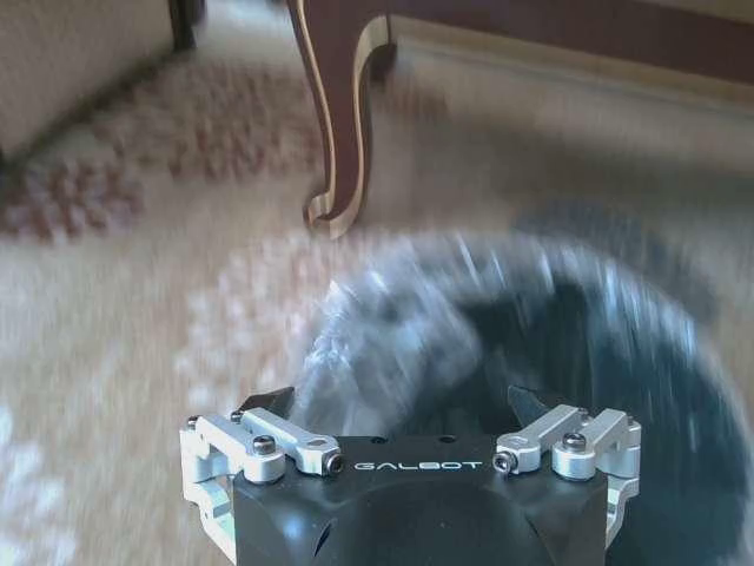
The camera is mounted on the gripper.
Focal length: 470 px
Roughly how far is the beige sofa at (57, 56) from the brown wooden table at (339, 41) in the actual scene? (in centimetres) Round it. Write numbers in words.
Fifty-one centimetres
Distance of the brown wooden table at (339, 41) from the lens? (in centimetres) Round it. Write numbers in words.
Fifty-six centimetres
